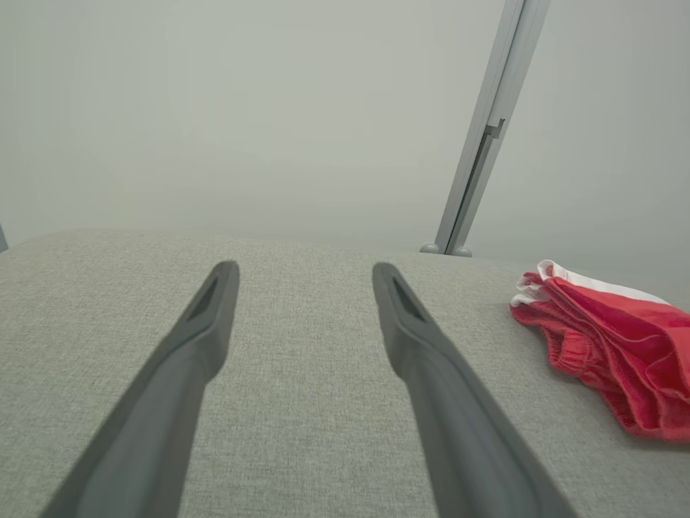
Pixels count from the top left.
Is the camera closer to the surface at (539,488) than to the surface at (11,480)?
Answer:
yes
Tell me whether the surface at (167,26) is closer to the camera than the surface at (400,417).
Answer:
no
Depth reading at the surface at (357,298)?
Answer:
roughly 13.2 inches
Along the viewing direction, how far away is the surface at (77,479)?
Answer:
roughly 1.9 inches
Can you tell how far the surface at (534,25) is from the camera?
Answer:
roughly 22.5 inches
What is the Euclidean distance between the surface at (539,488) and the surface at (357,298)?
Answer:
roughly 11.2 inches
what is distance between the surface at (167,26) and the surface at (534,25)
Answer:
roughly 23.6 inches
